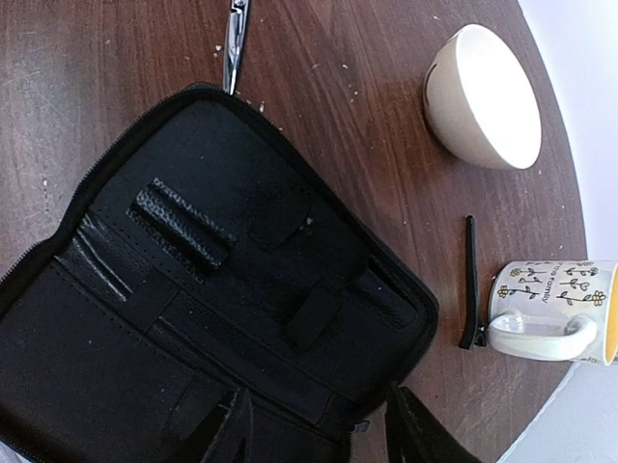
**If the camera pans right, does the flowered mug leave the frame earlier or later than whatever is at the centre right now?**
later

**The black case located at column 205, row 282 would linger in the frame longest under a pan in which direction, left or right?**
left

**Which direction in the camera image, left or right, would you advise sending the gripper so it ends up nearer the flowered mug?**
right

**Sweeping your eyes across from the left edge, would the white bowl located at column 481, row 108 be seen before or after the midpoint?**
after

